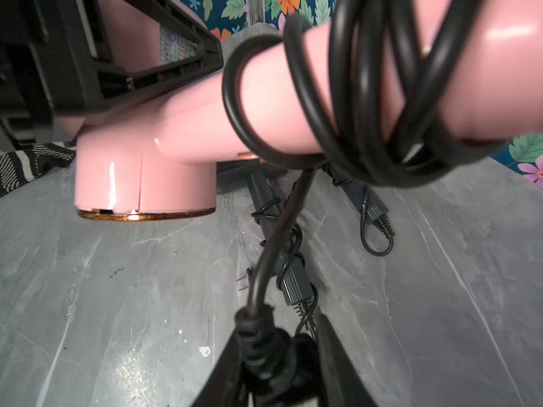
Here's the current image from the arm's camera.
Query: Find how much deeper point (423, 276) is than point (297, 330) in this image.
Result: 0.048 m
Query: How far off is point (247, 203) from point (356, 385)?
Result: 0.307 m
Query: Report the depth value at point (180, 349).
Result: 0.267 m
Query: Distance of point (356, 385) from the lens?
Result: 0.056 m
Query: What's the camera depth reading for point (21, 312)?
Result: 0.290 m
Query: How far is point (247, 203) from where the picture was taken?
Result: 0.355 m
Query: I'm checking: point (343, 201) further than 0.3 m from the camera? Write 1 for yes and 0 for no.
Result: 1
